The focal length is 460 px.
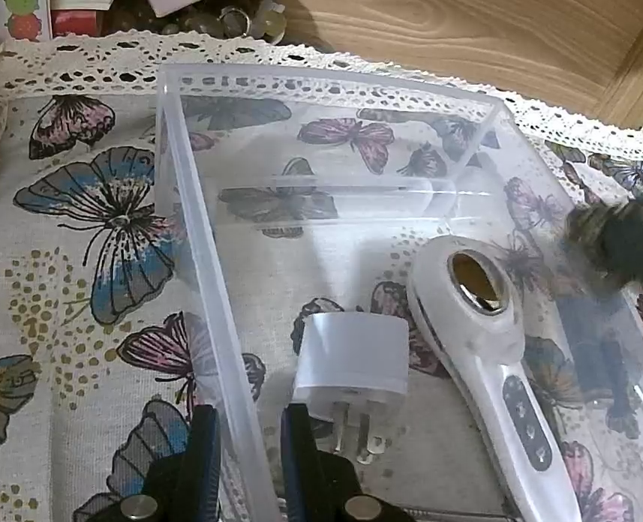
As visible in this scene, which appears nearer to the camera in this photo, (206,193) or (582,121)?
(206,193)

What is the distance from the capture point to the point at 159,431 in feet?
0.474

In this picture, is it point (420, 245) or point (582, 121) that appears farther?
point (582, 121)

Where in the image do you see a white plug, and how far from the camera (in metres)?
(354, 359), 0.143 metres

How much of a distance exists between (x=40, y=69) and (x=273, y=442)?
0.209m

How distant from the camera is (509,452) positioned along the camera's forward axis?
0.161 metres

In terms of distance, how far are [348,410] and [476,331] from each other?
6.4 centimetres

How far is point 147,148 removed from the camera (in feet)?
0.719

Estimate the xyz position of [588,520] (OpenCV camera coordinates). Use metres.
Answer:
(0.134, 0.117, 0.168)

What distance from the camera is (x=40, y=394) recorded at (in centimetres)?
13.8

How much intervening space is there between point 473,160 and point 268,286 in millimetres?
125

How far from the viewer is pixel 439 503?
0.158 meters

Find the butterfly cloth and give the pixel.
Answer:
(73, 239)

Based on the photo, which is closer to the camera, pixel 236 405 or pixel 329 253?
pixel 236 405

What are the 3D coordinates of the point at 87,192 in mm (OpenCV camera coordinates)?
(-108, -34, 195)

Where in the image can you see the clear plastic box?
(223, 299)

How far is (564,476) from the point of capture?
160 millimetres

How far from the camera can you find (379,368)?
0.465 feet

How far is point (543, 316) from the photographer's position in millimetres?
234

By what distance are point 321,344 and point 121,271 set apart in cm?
9.1
